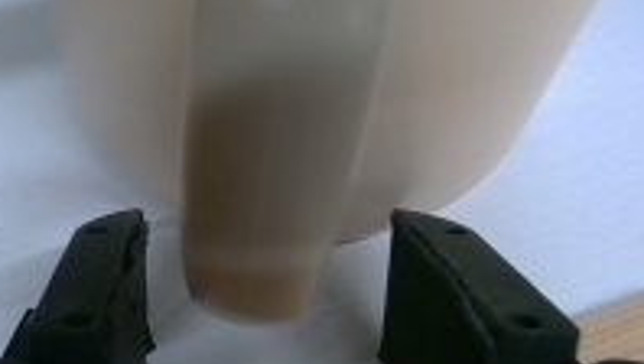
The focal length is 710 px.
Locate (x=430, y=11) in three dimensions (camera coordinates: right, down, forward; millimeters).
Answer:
(11, -18, 78)

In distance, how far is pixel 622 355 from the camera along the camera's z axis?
0.138 meters

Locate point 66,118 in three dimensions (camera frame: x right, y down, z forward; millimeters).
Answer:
(-48, -12, 128)

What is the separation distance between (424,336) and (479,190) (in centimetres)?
5.2

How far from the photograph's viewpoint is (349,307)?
0.340ft

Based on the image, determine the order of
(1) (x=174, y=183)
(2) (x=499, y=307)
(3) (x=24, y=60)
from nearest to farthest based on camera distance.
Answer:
(2) (x=499, y=307) → (1) (x=174, y=183) → (3) (x=24, y=60)

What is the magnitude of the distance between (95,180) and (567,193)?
0.278 ft

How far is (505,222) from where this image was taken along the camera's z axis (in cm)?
13.1

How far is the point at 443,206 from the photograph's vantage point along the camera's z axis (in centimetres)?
11.8

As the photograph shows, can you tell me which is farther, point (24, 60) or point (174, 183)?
point (24, 60)

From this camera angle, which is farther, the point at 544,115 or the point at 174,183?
the point at 544,115

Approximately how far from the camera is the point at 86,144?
123 mm

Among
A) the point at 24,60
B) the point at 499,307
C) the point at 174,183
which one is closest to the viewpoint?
the point at 499,307

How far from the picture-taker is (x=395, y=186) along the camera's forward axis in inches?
4.10

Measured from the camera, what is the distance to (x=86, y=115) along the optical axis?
105 mm

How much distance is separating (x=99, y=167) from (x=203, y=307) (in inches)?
1.18

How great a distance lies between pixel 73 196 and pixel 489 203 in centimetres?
7.3

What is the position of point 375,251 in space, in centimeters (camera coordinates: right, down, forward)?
(0.8, 1.1, 11.1)

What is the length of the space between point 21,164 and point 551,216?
96 mm

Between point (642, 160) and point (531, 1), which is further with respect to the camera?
point (642, 160)

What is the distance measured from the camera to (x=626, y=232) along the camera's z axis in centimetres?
13.5

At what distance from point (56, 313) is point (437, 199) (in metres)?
0.064

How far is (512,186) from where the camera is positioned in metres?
0.136
